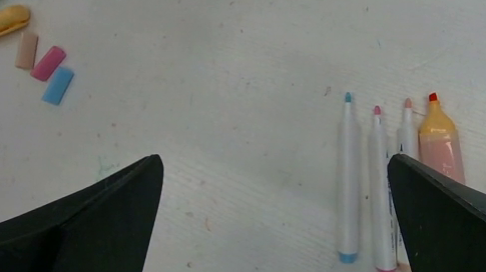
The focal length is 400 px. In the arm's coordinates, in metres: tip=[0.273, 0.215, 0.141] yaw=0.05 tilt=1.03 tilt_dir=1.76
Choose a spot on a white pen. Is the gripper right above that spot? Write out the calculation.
White pen: at (385, 262)
Where the gripper would land: (318, 152)
Offset right in the picture ≈ 0.043 m
Offset up in the picture ≈ -0.071 m
Picture right, in the arm's axes = (cos(yaw), sin(yaw)) = (cos(0.05), sin(0.05)) = (0.999, 0.050)
Picture up, in the arm's axes = (-sin(yaw), cos(yaw)) = (-0.050, 0.999)
Move = offset right × picture right + offset up × picture up = 0.043 × (0.999, 0.050) + (-0.071) × (-0.050, 0.999) = (0.047, -0.069) m
Goal = tip + move = (0.273, 0.215) + (0.047, -0.069) = (0.320, 0.146) m
Length of the move = √(0.047² + (-0.069)²) = 0.083 m
Lined up (within 0.02 m)? 0.083 ≥ 0.02, so no
